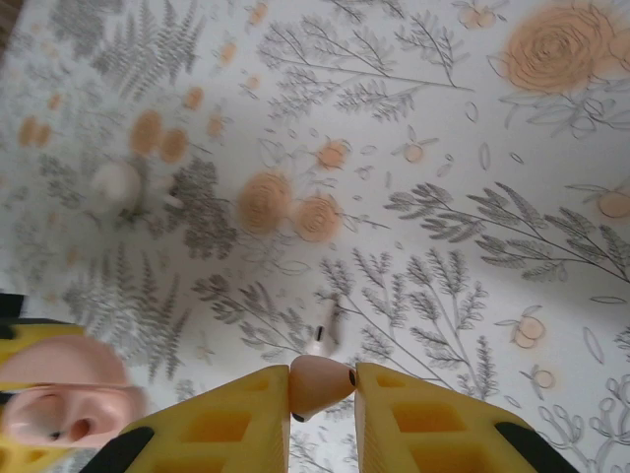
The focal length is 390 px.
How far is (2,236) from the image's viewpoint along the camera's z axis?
0.41m

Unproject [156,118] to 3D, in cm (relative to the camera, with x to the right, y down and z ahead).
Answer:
(-13.3, -9.7, 31.5)

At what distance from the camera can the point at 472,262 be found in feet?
0.58

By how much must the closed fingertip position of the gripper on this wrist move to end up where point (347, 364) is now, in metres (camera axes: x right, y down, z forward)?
(0.014, 0.030, 0.105)

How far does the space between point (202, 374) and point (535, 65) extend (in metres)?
0.25

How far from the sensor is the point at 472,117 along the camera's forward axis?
0.19 m

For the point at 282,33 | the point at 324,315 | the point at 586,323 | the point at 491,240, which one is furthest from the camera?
the point at 282,33

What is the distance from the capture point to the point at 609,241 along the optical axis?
0.502 ft

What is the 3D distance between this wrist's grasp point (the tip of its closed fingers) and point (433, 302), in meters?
0.10

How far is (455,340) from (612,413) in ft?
0.20

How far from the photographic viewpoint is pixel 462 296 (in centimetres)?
17.7

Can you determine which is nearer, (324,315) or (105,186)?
(324,315)

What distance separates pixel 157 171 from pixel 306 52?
5.78 inches

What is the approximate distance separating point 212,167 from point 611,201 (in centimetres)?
23.0

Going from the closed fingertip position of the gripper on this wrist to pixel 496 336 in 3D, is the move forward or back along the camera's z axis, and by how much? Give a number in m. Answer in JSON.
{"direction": "forward", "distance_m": 0.074}

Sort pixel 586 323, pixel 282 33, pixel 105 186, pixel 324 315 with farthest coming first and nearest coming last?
pixel 105 186 → pixel 282 33 → pixel 324 315 → pixel 586 323

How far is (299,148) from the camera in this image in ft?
0.78

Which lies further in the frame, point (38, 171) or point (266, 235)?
point (38, 171)

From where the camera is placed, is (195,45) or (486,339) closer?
(486,339)

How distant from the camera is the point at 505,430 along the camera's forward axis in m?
0.06

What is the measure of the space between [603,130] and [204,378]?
0.25 meters

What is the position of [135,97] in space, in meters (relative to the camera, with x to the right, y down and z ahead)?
(-0.161, -0.122, 0.336)

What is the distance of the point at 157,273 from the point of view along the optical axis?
0.28 metres

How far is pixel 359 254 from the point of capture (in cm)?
20.5

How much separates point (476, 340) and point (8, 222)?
47.7 cm

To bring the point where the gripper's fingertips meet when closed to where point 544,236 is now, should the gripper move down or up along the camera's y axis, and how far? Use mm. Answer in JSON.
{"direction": "up", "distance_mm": 35}

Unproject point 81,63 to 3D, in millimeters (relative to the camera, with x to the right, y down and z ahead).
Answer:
(-246, -179, 395)
